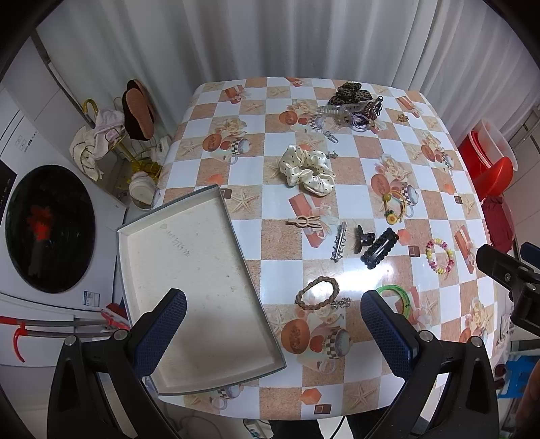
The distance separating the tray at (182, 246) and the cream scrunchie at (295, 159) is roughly 23.4 cm.
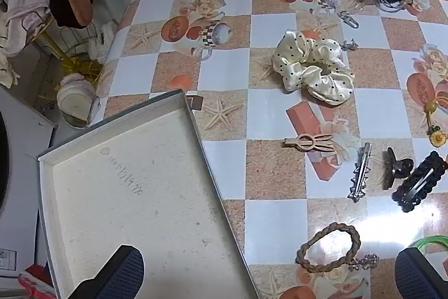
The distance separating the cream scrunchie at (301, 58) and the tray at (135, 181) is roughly 23.5 cm.
